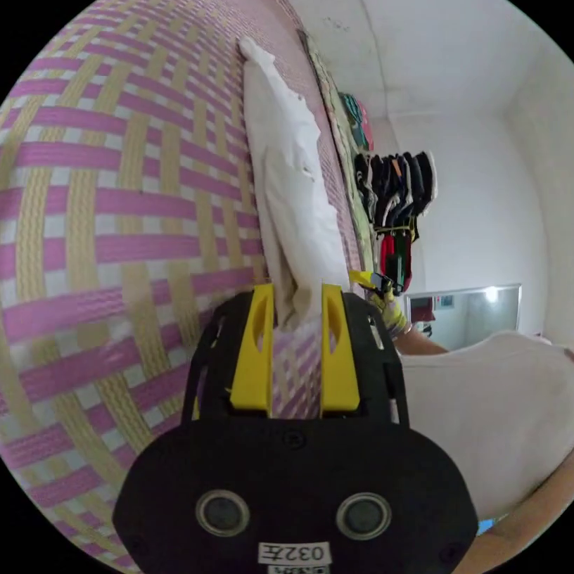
Range to pixel (381, 359)? (in inches) Digits only.
2.9
Where along the depth axis is pixel (448, 150), counting from the camera? (in inches) Digits only.
53.2
What distance is pixel (133, 251) from the camera at? (in inches) Digits only.
3.4
how far pixel (340, 313) from pixel (448, 150)
(in inches) Digits only.
102.0
